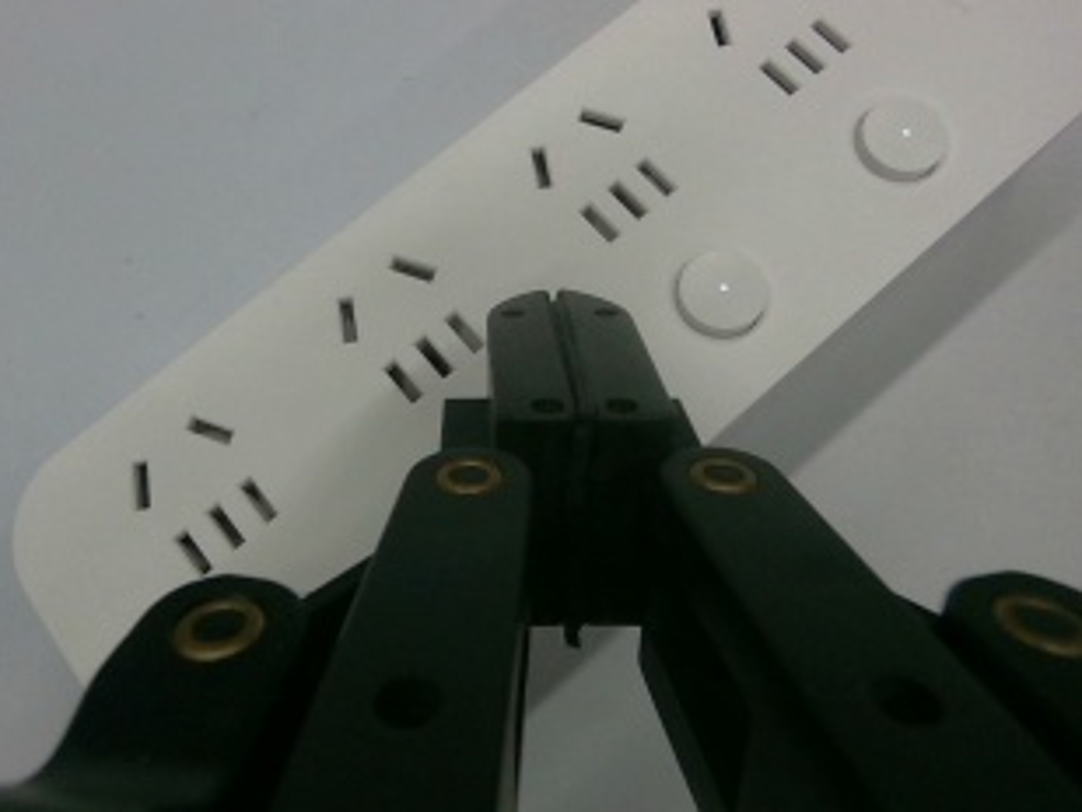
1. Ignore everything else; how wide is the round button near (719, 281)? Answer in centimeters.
1.4cm.
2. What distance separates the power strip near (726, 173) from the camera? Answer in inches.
5.0in.
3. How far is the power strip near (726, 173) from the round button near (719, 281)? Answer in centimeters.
2.1cm.
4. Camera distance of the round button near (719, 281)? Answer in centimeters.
12.2cm.
